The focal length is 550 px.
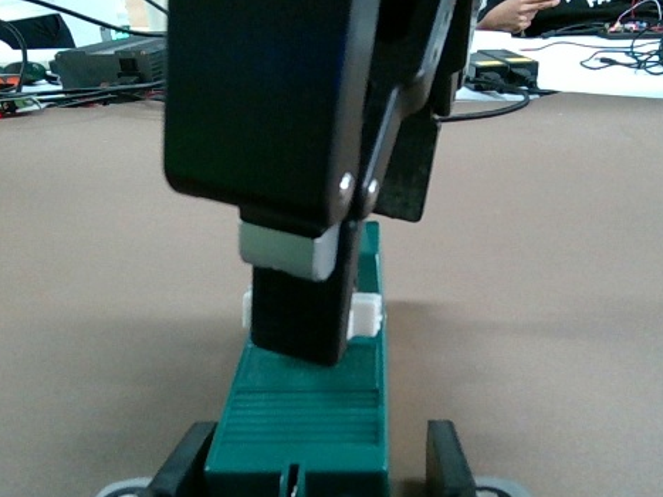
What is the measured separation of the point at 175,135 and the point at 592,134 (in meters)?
0.446

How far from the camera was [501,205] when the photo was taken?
1.087 ft

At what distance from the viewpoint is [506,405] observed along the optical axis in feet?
0.587

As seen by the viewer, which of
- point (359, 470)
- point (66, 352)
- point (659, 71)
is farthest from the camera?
point (659, 71)

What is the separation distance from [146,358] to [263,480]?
0.347 ft

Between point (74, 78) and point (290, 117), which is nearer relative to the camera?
point (290, 117)

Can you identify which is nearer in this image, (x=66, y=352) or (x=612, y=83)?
(x=66, y=352)

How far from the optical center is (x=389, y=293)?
248mm

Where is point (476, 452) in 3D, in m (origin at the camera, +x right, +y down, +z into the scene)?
(0.044, 0.062, 0.162)

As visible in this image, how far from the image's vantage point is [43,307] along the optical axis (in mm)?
255

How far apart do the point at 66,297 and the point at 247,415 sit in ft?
0.519

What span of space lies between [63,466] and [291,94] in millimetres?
140

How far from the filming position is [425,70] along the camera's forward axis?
0.125 metres

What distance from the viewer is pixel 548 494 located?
0.481 feet

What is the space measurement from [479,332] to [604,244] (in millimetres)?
109

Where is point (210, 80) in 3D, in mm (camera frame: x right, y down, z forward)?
(-21, -30, 99)

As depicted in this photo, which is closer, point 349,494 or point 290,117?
point 290,117

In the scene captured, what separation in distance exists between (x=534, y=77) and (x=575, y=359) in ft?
1.830

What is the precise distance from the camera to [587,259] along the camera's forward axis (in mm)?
266

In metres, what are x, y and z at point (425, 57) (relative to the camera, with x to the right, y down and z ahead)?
(0.021, -0.043, 0.123)

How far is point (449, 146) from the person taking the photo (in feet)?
1.467

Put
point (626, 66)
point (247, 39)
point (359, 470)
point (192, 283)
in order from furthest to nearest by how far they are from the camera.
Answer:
point (626, 66)
point (192, 283)
point (359, 470)
point (247, 39)

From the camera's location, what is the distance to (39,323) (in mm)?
244
